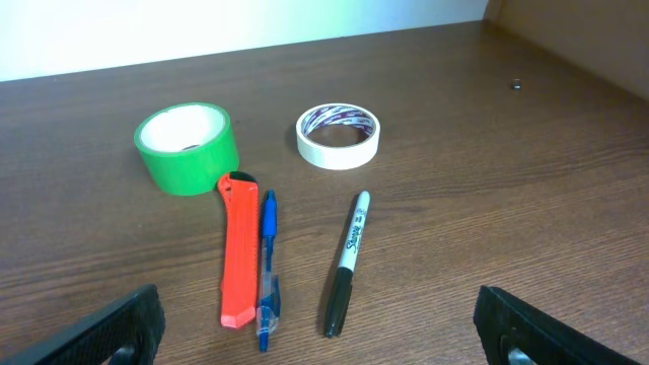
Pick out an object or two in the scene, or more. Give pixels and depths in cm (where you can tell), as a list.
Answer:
- green roll [188,149]
- marker [347,264]: 24.9 cm
- white roll [338,136]: 38.6 cm
- blue pen [268,259]: 26.0 cm
- orange cutter [238,259]: 25.6 cm

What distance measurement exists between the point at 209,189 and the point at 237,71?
262mm

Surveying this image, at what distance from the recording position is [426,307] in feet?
0.772

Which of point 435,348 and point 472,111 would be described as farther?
point 472,111

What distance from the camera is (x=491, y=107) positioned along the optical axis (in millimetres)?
425

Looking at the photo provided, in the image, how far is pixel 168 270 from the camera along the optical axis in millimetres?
261

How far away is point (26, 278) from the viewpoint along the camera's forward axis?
0.845ft

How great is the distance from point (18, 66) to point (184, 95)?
278 millimetres

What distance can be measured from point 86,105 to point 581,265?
587mm

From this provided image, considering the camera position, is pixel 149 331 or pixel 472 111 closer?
pixel 149 331

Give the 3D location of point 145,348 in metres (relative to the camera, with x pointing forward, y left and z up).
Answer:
(0.086, 0.046, -0.044)

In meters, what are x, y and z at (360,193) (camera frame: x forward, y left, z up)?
(0.319, -0.038, -0.011)

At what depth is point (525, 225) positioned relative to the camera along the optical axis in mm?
287

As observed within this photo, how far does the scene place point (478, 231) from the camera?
283 millimetres

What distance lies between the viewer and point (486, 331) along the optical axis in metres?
0.090

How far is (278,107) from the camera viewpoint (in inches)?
17.06

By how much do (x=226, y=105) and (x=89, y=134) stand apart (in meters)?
0.168

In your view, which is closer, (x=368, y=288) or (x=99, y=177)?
(x=368, y=288)
